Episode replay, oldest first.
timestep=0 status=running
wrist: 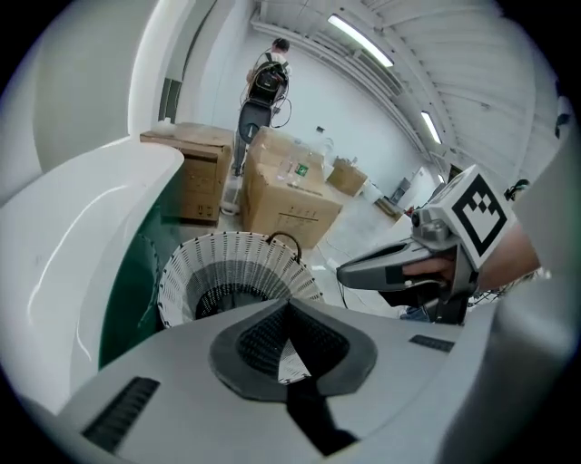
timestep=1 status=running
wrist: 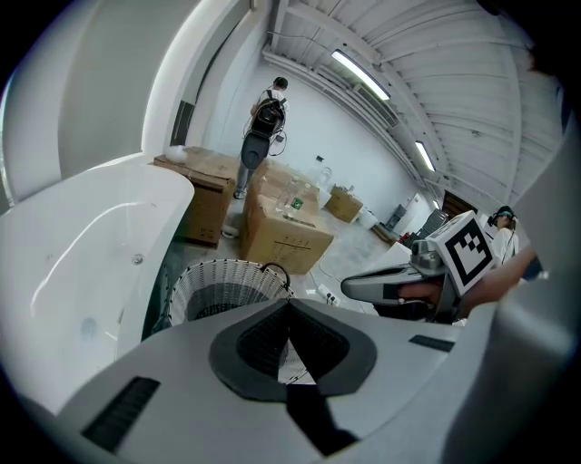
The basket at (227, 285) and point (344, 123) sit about 403.1 centimeters from each other.
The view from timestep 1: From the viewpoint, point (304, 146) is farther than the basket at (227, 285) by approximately 247.3 centimeters.
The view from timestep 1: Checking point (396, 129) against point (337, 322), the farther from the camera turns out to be point (396, 129).
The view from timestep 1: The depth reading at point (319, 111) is 252.2 centimeters.
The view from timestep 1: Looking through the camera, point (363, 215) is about 385.0 centimeters away.
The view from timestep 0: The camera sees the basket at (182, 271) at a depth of 31.5 centimeters.
